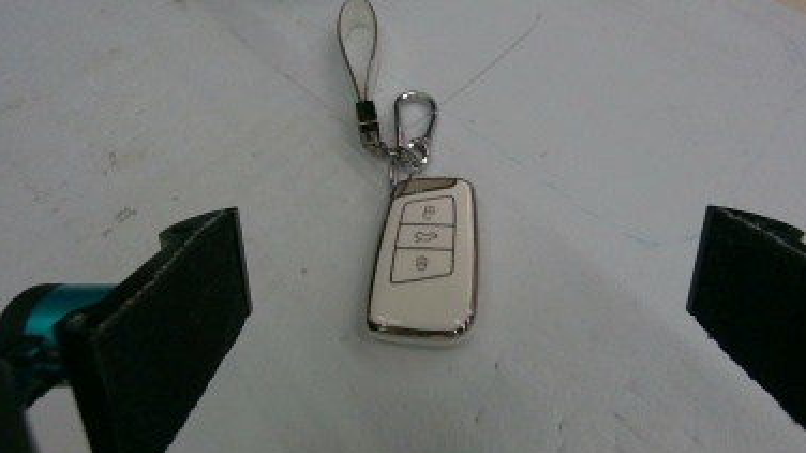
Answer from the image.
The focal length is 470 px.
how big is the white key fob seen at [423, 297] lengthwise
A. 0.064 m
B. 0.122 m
A.
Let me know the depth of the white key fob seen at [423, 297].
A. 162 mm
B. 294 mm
A.
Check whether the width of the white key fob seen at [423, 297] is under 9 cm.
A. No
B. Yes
B.
